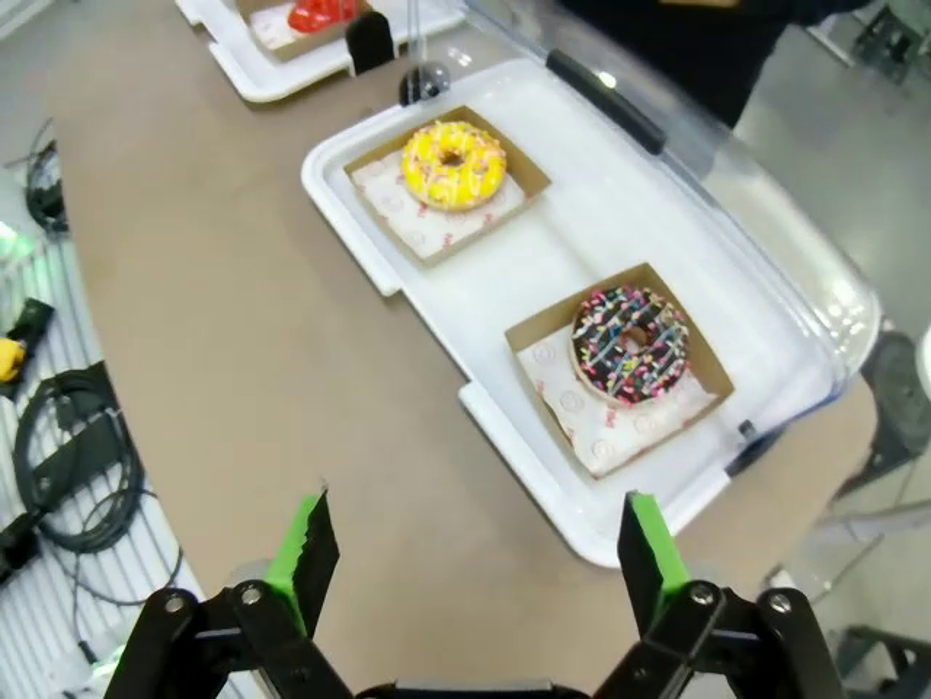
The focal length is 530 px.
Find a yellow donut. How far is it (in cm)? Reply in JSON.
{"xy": [454, 166], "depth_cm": 44.5}
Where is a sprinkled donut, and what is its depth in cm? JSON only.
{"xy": [629, 331], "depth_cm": 38.6}
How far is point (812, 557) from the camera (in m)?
1.14
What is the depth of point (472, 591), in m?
0.36
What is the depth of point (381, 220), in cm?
44.9
